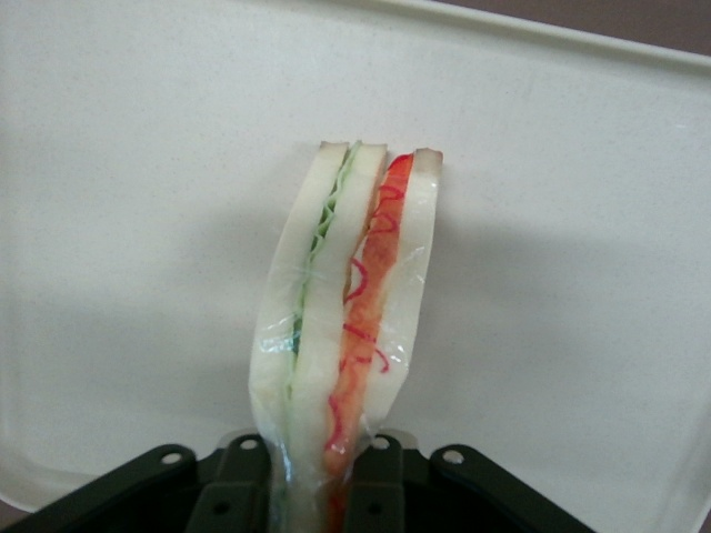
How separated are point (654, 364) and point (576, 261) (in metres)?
0.069

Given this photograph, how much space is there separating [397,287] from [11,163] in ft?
0.580

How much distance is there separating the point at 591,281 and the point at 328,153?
0.131 m

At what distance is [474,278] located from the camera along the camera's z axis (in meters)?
0.196

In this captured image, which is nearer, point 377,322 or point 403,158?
point 377,322

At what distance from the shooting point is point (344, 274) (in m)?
0.132

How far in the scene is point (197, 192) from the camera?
18.7cm

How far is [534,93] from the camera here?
0.568ft

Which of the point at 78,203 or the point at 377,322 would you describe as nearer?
the point at 377,322

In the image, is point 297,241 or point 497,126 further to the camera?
point 497,126

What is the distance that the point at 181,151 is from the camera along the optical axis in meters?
0.182

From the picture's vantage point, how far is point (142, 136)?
180 millimetres

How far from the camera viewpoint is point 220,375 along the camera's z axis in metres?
0.213

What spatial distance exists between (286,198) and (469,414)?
13.9cm

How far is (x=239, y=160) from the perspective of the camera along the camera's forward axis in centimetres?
18.3

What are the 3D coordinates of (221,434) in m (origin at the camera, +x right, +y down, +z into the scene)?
(-0.071, 0.084, 0.222)

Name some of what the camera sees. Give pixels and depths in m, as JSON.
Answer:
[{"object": "wrapped sandwich", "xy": [350, 322], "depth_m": 0.124}]

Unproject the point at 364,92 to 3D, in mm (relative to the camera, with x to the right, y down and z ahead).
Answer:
(3, -73, 174)
